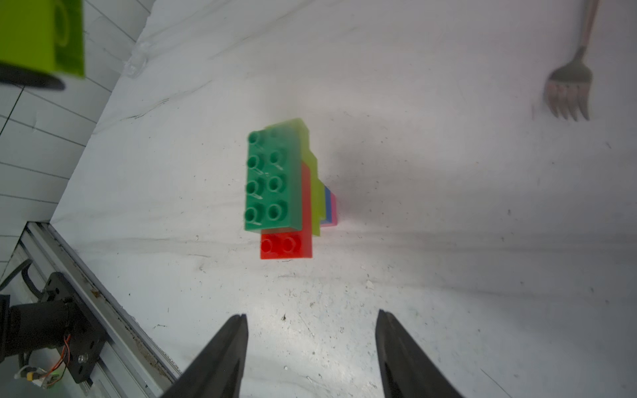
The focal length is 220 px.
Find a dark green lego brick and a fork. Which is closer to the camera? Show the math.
Dark green lego brick: pixel (273, 213), depth: about 13.5 cm
Fork: pixel (567, 89), depth: about 18.4 cm
Compare the depths: 13.5 < 18.4
Closer to the camera: dark green lego brick
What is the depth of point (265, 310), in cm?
24.8
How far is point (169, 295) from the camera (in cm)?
30.6
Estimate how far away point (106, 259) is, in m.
0.38
